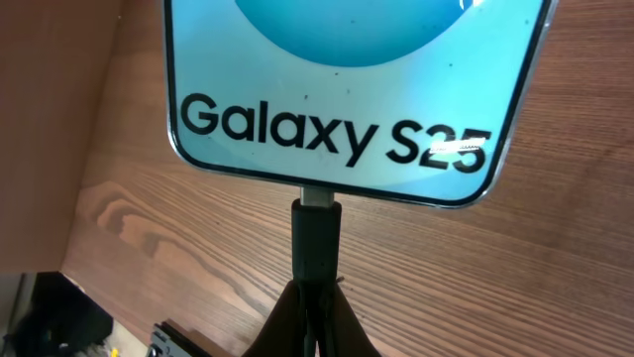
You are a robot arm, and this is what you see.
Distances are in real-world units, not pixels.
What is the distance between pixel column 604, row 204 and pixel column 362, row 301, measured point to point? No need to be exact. 24 centimetres
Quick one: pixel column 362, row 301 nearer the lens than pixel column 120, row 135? yep
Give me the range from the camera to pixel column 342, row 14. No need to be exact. 6 centimetres
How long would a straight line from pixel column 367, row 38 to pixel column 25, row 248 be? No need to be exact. 90 centimetres
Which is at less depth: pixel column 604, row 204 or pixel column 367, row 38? pixel column 367, row 38
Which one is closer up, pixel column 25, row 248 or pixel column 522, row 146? pixel column 522, row 146
